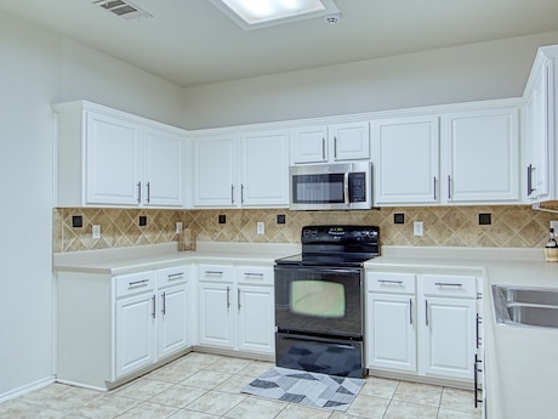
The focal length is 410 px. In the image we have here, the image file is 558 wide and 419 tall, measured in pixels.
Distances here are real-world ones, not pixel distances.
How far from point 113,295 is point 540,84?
3.00 meters

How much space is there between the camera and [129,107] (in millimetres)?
3899

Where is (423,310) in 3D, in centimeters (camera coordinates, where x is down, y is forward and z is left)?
(72, 283, -104)

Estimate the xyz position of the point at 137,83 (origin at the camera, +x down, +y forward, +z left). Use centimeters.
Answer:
(-119, 400, 132)

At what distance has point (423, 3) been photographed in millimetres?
2599

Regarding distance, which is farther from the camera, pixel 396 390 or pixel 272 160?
pixel 272 160

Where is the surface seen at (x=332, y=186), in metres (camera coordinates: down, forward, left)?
(-0.19, 3.34, -0.45)

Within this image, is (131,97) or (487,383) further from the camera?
(131,97)

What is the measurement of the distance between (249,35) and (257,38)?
71mm

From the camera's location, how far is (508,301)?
1747 millimetres

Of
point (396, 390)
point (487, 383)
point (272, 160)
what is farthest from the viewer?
point (272, 160)

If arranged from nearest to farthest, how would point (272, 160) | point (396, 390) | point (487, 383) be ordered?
point (487, 383) → point (396, 390) → point (272, 160)

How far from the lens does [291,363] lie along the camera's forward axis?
128 inches

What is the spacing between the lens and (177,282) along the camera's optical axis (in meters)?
3.55

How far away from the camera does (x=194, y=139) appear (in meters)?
4.06

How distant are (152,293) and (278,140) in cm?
164

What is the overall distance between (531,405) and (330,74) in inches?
136

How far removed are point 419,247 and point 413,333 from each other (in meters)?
0.80

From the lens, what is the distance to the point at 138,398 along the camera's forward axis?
112 inches

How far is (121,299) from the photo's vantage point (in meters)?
3.05

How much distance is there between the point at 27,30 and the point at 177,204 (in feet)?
5.64

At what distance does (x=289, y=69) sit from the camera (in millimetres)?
3921
